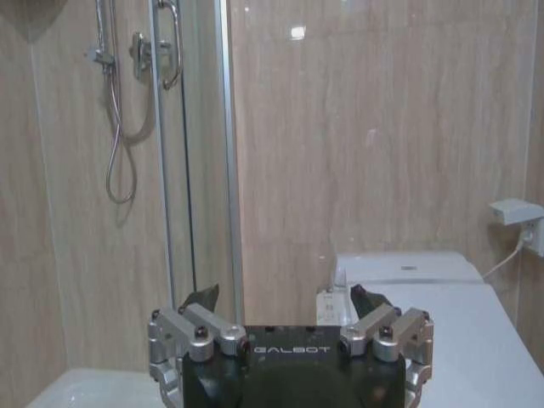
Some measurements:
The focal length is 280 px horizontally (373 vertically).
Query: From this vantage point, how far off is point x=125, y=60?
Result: The depth is 1115 millimetres.
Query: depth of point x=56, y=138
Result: Depth: 1202 millimetres.
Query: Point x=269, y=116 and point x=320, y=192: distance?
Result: Approximately 304 millimetres.
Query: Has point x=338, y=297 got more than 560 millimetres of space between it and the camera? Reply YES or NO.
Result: YES
